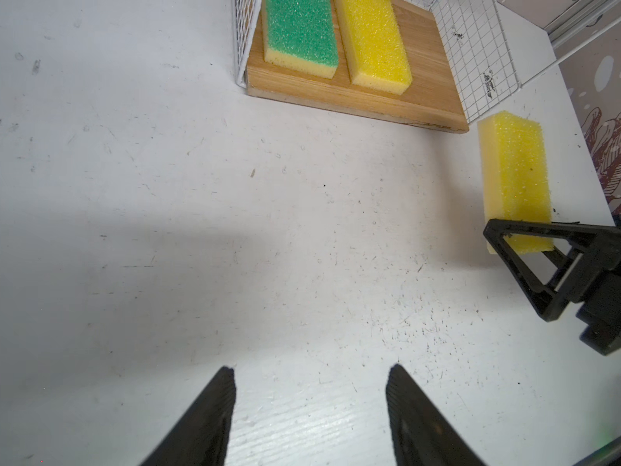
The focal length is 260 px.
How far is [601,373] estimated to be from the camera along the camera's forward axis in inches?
14.15

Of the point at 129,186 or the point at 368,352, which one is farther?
the point at 368,352

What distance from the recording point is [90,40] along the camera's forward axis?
0.642ft

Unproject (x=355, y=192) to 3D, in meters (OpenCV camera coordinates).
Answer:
(0.045, -0.038, 0.263)

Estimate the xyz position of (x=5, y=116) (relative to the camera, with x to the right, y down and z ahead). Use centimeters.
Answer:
(-19.5, -6.9, 16.5)

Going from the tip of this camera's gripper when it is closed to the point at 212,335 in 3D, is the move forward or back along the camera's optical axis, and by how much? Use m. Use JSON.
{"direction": "forward", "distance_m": 0.088}

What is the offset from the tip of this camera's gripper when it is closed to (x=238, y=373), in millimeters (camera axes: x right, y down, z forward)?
(-50, 43, 89)

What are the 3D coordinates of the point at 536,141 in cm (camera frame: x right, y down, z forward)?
(21.3, -8.1, 24.5)

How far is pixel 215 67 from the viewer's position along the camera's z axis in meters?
0.233

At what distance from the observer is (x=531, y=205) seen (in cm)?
23.2

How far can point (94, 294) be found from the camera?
0.534 feet

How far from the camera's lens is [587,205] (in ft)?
1.522

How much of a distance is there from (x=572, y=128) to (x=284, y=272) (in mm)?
663

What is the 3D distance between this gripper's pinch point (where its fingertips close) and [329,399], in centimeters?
13.2

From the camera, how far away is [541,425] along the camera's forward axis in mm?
291

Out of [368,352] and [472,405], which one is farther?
[472,405]

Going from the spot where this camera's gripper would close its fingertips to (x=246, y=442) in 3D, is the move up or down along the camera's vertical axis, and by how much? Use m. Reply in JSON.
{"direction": "down", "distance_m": 0.082}

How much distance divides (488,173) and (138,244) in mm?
287

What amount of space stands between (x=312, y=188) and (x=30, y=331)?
20.7 centimetres

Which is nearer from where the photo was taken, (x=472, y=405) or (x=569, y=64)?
(x=472, y=405)

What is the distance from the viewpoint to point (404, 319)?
0.823 feet

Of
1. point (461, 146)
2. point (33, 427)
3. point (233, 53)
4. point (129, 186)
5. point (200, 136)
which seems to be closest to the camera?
point (33, 427)

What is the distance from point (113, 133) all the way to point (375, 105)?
0.241 metres

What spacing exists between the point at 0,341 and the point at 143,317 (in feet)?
0.216

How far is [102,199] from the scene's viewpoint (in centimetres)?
17.6

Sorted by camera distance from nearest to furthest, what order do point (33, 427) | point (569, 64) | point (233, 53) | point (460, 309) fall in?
point (33, 427)
point (233, 53)
point (460, 309)
point (569, 64)

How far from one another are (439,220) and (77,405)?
33.6cm
